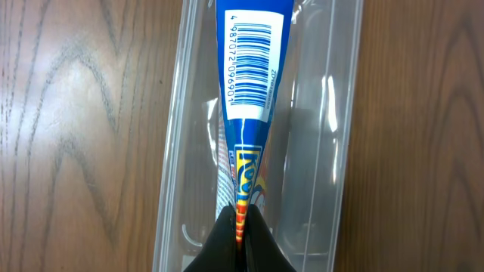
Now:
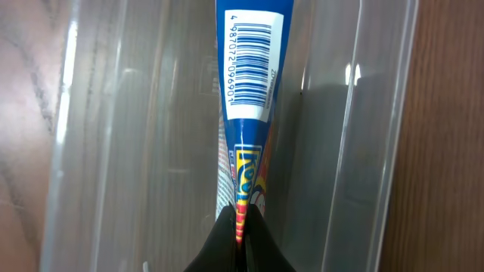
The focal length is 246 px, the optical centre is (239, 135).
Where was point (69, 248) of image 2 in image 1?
[127, 216]
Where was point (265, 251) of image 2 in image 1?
on the gripper
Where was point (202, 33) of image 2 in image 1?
hidden
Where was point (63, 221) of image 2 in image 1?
[122, 195]
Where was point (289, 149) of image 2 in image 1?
[283, 140]
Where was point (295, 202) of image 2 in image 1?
[288, 178]
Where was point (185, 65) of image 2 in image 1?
[211, 81]
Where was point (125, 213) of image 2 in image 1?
[168, 188]
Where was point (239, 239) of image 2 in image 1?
on the gripper
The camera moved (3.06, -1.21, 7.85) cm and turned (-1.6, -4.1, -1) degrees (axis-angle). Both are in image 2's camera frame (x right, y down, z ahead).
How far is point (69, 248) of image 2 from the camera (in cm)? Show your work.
Same point in image 1: (127, 216)
Lens distortion: small
Corrected for the turn = (127, 216) rotated by (1.6, 4.1, 1) degrees = (147, 204)
Shift in x = 147 − 69 = 78 px
Pixels from centre = 147 − 239 = -92 px
Depth = (focal length × move right − pixels from centre × move ahead) ÷ shift = (246 × 3.06 − (-92) × 7.85) ÷ 78 = (752.76 − (-722.2)) ÷ 78 = 1474.96 ÷ 78 = 18.9 cm
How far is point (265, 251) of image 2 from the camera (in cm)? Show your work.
Same point in image 1: it moves with the camera, so can't triangulate
Depth by eye ≈ 6.1 cm
